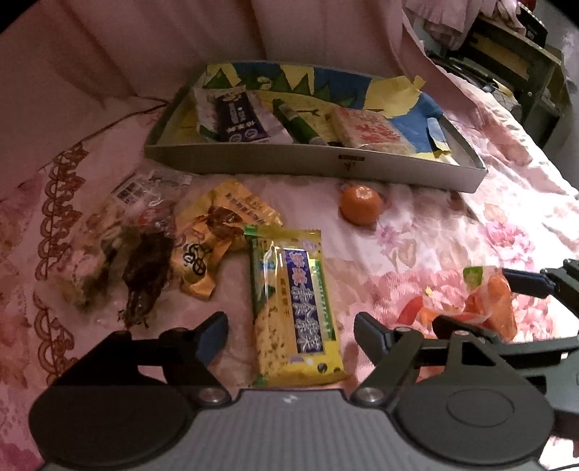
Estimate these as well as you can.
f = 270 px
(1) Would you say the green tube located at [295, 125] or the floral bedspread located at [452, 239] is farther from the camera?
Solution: green tube
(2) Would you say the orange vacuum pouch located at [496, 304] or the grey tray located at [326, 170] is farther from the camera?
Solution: grey tray
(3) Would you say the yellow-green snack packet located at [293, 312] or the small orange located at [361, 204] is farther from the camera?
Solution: small orange
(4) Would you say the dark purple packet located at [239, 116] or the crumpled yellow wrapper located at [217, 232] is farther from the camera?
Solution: dark purple packet
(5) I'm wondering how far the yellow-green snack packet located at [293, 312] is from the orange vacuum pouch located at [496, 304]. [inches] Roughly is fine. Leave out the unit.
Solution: 5
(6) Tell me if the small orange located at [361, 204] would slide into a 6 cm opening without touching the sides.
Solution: yep
